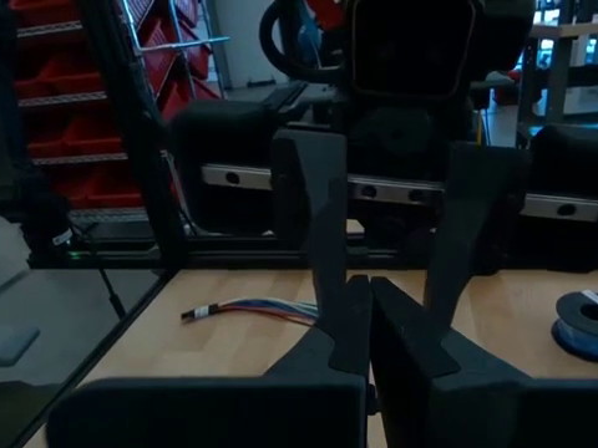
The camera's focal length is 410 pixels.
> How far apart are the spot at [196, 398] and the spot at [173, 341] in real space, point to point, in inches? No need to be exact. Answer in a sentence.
A straight line from the spot at [196, 398] to the spot at [173, 341] would be 19 inches long.
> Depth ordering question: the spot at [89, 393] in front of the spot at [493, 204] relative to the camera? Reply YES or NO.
YES
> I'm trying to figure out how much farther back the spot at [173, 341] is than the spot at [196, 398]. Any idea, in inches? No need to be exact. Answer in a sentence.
The offset in depth of the spot at [173, 341] relative to the spot at [196, 398] is 18 inches.
